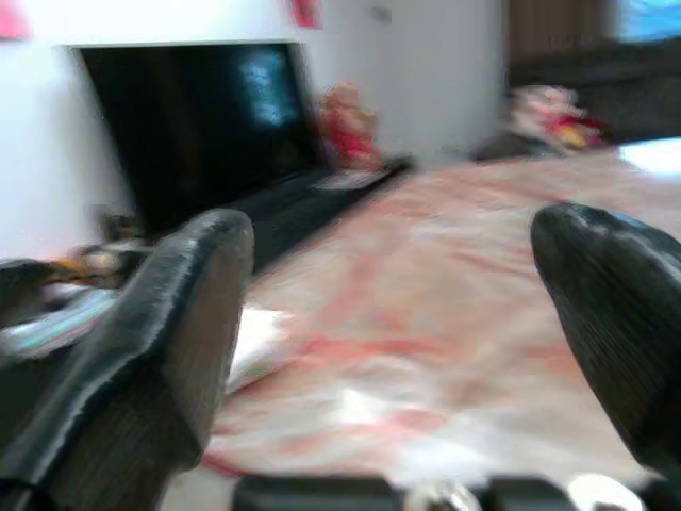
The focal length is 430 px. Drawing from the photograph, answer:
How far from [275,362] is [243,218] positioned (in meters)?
0.299

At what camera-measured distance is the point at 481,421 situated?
0.280m

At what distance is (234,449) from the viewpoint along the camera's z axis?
30.7 cm

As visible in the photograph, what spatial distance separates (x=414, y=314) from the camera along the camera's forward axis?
0.425 m

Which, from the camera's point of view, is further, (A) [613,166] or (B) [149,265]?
(A) [613,166]

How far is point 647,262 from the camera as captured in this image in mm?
66

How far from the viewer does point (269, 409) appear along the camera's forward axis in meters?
0.338

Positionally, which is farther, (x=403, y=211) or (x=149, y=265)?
(x=403, y=211)

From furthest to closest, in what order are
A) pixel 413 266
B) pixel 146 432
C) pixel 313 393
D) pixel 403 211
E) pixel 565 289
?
pixel 403 211 → pixel 413 266 → pixel 313 393 → pixel 565 289 → pixel 146 432

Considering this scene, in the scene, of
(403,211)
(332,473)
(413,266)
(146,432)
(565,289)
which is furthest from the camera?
(403,211)

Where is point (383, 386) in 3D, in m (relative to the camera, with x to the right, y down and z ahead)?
(0.034, 0.106, 0.334)

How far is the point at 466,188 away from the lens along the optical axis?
0.864 metres

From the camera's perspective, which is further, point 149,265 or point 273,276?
point 273,276

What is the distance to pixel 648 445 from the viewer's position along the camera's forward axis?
67mm

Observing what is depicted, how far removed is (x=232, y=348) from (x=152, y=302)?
0.029m

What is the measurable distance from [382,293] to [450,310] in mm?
89

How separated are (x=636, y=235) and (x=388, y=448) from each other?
243 mm

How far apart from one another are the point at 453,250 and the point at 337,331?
0.677ft

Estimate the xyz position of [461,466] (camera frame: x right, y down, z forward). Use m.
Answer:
(0.071, 0.127, 0.252)

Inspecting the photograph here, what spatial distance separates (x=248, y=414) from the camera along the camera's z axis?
33.8 cm

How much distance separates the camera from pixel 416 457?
0.265 metres

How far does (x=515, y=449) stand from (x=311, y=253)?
1.524ft

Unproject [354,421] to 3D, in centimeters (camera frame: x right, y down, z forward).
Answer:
(1.1, 12.2, 30.6)
